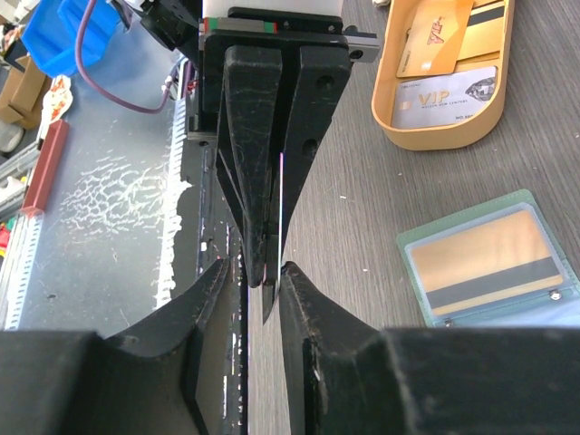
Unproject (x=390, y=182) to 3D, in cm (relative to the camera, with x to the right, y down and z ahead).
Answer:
(9.2, -3.2, 37.3)

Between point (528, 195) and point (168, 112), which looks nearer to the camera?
point (528, 195)

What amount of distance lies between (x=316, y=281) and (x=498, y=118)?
0.680 feet

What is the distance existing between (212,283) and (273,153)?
9.1 cm

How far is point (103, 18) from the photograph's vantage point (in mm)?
812

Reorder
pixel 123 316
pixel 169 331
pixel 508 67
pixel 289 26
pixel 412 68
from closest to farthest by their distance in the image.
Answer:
pixel 169 331
pixel 289 26
pixel 508 67
pixel 412 68
pixel 123 316

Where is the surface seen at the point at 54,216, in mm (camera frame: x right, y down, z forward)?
(-429, -3, 682)

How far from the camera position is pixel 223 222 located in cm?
46.3

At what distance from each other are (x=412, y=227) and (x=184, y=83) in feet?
1.420

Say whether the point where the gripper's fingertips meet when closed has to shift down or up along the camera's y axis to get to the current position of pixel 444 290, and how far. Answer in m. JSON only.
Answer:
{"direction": "down", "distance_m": 0.035}

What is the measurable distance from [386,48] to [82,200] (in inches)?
21.12

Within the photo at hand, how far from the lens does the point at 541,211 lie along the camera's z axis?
300mm

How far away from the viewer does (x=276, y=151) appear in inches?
7.41

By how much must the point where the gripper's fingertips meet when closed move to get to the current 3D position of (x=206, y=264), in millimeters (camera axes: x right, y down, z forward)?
(-84, 35, 304)

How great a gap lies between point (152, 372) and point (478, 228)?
29.9cm

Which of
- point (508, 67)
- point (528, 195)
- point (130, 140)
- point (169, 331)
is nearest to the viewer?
point (169, 331)

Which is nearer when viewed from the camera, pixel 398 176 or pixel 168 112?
pixel 398 176

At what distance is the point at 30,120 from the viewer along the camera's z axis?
303.6cm

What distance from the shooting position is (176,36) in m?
0.499

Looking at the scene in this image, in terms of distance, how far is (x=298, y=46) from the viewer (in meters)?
0.160

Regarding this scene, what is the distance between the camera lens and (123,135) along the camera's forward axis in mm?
654

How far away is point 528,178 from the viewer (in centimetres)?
31.5

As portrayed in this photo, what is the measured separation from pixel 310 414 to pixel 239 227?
6.70 inches

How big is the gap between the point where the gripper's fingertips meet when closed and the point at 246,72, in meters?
0.077

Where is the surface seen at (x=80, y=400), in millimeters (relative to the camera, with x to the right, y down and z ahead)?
(-18, 16, 32)

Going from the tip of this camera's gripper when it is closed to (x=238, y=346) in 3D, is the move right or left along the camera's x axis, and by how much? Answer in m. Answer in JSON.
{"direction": "left", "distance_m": 0.038}

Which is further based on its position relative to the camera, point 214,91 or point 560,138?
point 560,138
